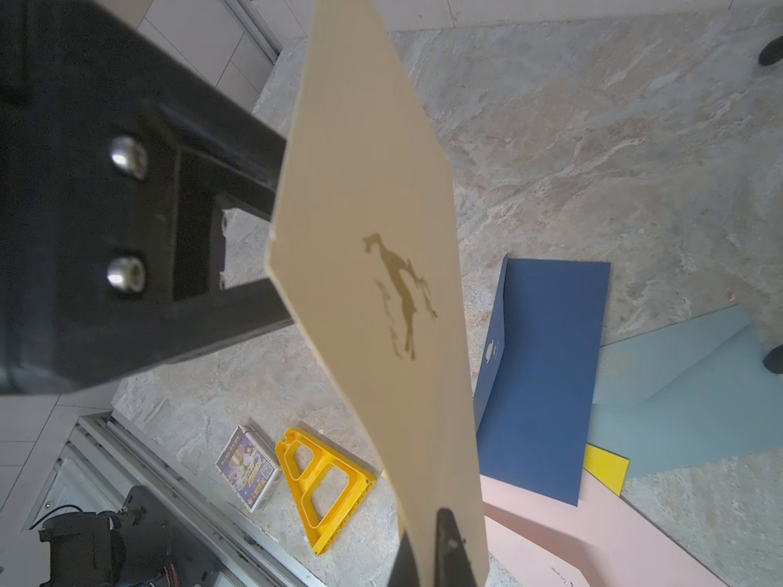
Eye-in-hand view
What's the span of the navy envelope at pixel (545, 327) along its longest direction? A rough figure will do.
Roughly 22 cm at its longest.
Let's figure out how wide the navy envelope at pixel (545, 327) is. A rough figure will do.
My estimate is 11 cm.
